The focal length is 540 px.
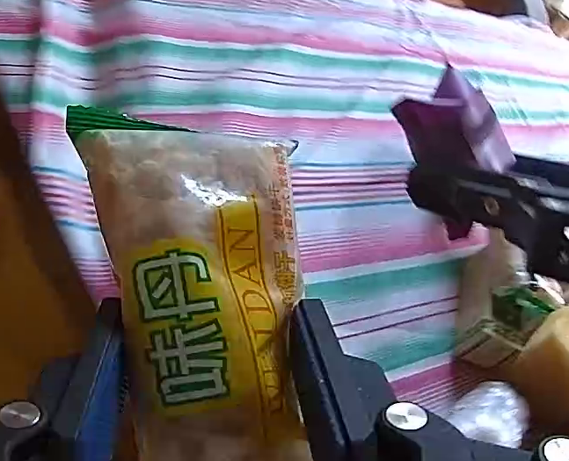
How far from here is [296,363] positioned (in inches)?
4.25

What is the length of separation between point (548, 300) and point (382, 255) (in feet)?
0.344

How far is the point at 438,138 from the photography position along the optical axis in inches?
7.25

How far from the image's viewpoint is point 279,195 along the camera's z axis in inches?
4.82

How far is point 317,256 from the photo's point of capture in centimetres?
30.0

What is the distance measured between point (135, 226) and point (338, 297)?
0.645 ft

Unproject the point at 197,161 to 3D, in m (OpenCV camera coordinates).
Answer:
(-0.019, -0.015, 0.115)

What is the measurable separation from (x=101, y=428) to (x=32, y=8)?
32.4 centimetres

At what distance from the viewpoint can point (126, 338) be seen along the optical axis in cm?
10.8

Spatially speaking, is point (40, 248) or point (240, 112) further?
point (240, 112)

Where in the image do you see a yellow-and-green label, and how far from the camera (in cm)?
(215,310), 10.7 cm

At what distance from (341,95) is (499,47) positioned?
26.9 cm

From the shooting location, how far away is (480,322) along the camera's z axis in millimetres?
285

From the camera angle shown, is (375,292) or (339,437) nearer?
(339,437)

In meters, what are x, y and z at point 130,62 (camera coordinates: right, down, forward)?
(-0.097, -0.106, 0.322)

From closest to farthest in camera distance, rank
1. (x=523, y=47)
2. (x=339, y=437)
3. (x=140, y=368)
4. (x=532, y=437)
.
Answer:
1. (x=339, y=437)
2. (x=140, y=368)
3. (x=532, y=437)
4. (x=523, y=47)

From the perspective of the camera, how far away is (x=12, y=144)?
207mm

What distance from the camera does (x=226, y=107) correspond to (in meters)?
0.330
